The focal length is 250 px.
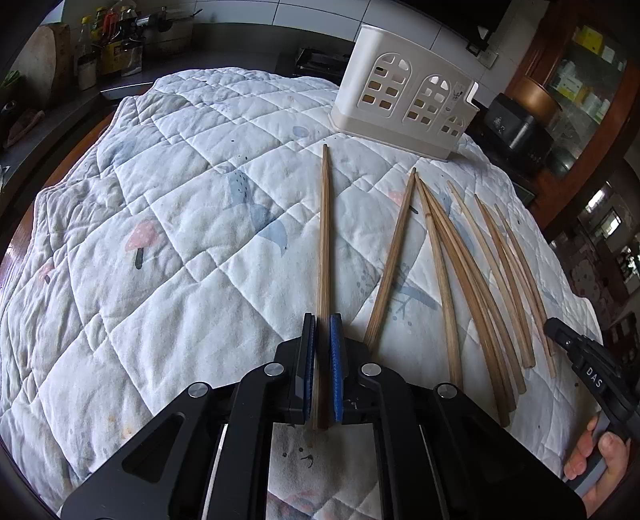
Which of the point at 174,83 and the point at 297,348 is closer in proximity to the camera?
the point at 297,348

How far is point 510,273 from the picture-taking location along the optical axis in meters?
0.215

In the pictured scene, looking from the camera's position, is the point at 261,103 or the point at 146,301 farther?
the point at 261,103

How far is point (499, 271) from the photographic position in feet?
0.675

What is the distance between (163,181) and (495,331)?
0.297m

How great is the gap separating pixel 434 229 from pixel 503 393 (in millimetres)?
154

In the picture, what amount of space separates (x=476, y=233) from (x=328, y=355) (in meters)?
0.219

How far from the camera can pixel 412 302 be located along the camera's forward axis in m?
0.157

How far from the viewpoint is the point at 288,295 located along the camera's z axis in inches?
5.38

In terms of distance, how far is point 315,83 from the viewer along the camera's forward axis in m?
0.399

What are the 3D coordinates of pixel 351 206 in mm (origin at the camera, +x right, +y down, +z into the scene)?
(23, -42, 196)

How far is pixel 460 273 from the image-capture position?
7.24 inches

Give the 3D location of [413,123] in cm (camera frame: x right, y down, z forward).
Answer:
(11.9, -17.8, 27.4)

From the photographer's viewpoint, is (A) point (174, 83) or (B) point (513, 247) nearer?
(B) point (513, 247)

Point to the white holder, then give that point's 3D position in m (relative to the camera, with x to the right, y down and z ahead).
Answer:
(404, 108), at (0.102, -0.188, 0.255)

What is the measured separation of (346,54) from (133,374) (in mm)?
1118

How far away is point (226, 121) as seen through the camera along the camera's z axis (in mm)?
233

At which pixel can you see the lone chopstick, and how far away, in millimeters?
(324, 224), 170 millimeters

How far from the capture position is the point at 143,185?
0.152 meters
